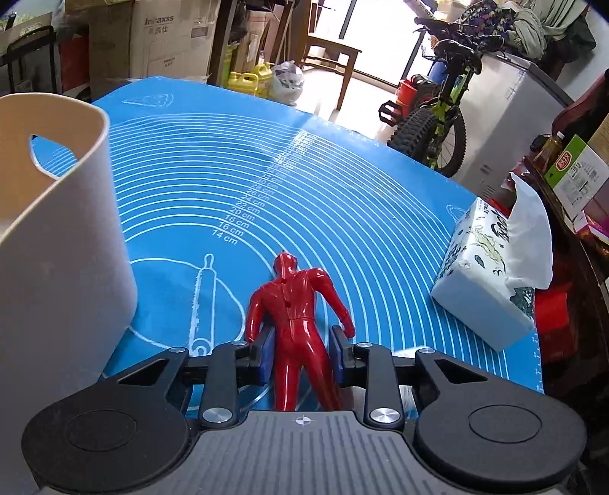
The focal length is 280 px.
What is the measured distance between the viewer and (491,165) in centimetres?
100.1

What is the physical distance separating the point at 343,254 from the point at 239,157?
0.148 metres

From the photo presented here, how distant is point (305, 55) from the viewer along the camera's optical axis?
1429 millimetres

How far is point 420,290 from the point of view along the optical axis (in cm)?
22.4

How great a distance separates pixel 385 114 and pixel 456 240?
2.390 ft

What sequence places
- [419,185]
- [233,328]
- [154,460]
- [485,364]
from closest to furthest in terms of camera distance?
[154,460]
[233,328]
[485,364]
[419,185]

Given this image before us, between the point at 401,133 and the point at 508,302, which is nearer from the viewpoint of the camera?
the point at 508,302

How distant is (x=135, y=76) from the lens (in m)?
0.568

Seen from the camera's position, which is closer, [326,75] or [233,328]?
[233,328]

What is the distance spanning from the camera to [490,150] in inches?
37.87

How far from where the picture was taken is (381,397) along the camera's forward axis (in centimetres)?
6.5

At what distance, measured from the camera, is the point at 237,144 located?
0.285 meters

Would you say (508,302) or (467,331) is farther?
(467,331)

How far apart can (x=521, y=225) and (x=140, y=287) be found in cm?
30.5

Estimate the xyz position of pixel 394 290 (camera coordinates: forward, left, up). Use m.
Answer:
(0.217, -0.072, -0.017)

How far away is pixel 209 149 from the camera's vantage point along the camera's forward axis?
0.268 meters

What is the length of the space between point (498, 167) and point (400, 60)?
1961mm

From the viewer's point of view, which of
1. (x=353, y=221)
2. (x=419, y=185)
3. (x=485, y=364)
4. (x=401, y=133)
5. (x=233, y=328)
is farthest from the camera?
(x=401, y=133)

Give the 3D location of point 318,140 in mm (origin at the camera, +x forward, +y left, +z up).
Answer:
(331, -18, 160)

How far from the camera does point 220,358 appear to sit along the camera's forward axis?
3.31 inches

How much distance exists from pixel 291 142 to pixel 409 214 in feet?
0.517

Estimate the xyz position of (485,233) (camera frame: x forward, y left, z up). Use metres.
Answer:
(0.209, -0.157, 0.030)

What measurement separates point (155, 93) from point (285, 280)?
40.3 cm
